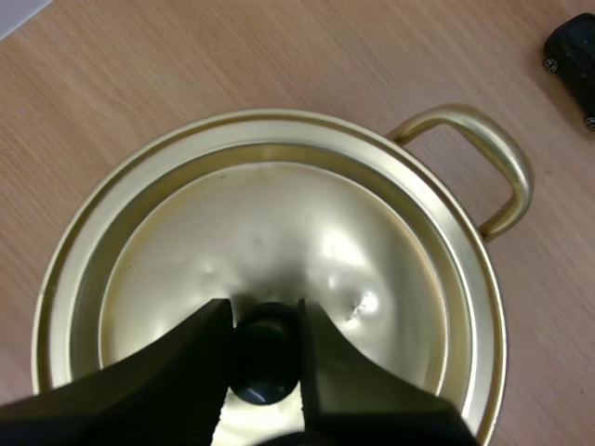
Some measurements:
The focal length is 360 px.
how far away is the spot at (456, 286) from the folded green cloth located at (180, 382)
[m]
No folded green cloth in this image

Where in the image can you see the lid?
(278, 232)

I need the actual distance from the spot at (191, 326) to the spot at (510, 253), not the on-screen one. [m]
Around 0.186 metres

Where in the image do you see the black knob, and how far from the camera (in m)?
(264, 361), 0.113 metres

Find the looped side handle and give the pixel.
(504, 153)

